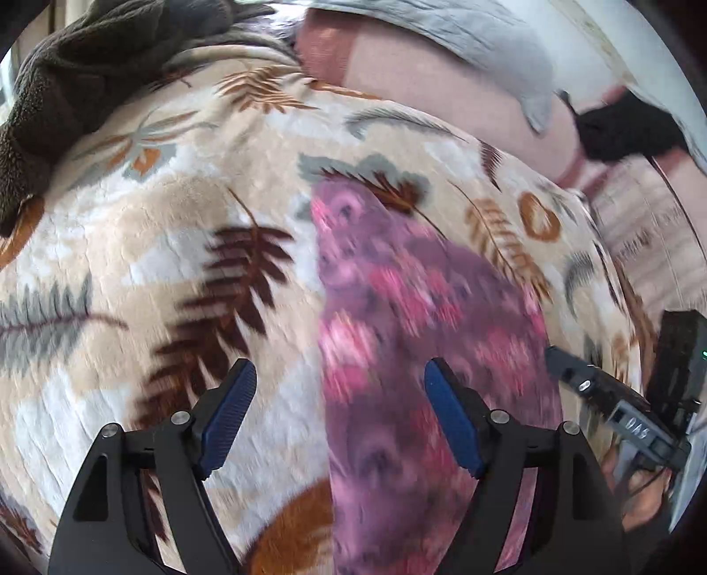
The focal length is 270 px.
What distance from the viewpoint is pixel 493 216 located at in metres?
0.30

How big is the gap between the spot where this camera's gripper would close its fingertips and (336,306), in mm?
30

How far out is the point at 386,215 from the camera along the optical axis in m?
0.17

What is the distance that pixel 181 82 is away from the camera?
0.24m

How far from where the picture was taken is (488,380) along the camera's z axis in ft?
0.49

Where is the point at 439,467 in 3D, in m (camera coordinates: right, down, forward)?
(0.050, 0.090, 0.110)

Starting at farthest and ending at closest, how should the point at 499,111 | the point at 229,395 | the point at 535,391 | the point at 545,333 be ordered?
the point at 499,111 > the point at 545,333 > the point at 535,391 > the point at 229,395

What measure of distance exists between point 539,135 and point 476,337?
611 mm

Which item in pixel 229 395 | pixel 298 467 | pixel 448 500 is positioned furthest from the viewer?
pixel 298 467

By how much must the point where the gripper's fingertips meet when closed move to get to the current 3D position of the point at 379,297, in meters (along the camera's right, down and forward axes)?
(0.020, -0.031, 0.013)

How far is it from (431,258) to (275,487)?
174 mm

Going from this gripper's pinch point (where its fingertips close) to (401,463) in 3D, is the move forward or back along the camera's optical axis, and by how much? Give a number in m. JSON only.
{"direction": "back", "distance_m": 0.026}

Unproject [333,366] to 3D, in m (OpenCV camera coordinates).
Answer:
(-0.004, 0.037, 0.130)

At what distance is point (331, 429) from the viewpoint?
0.12 m

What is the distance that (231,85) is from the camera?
0.828 feet

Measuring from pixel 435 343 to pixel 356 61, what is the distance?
0.48 meters

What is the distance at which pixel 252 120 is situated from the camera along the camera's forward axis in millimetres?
243

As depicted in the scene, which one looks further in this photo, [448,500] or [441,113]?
[441,113]

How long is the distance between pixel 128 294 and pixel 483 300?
243 millimetres

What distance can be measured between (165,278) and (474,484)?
0.718ft

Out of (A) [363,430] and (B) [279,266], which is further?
(B) [279,266]

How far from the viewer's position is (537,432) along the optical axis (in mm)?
61

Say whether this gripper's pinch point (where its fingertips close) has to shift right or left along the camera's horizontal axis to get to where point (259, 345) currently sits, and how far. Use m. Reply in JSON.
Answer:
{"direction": "left", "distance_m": 0.048}

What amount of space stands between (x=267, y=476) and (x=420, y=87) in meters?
0.59

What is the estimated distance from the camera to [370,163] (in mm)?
269

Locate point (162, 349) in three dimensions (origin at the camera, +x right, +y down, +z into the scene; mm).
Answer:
(-100, 33, 125)
